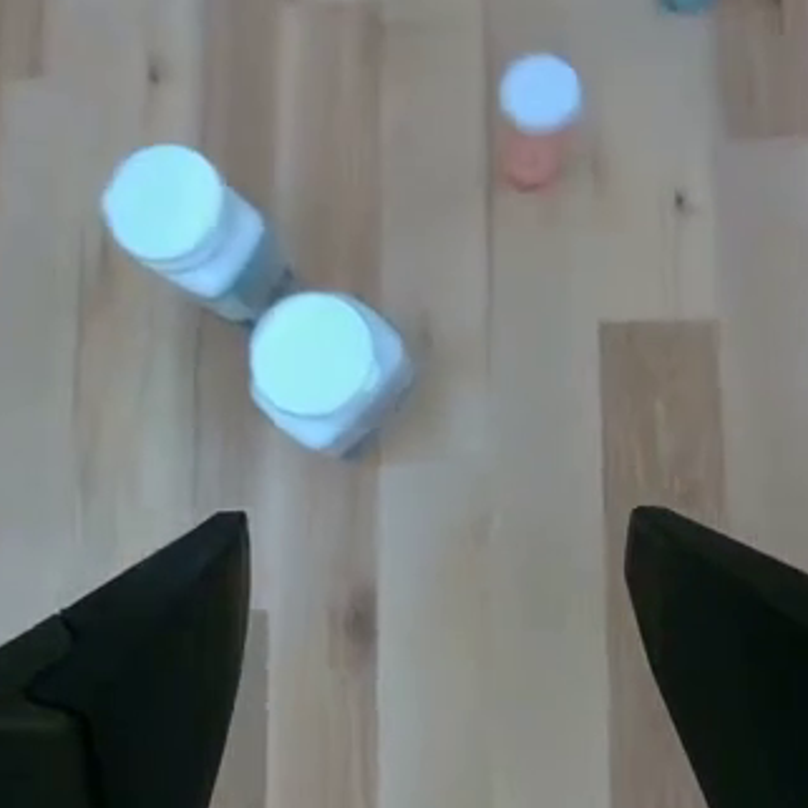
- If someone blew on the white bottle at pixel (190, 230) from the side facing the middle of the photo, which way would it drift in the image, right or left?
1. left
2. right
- 1
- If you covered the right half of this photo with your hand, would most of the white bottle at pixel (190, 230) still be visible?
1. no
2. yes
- 2
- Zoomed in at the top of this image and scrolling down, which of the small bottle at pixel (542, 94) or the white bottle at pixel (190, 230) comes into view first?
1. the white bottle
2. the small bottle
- 2
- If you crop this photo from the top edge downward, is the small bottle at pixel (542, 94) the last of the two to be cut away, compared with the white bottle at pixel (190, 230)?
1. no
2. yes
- 1
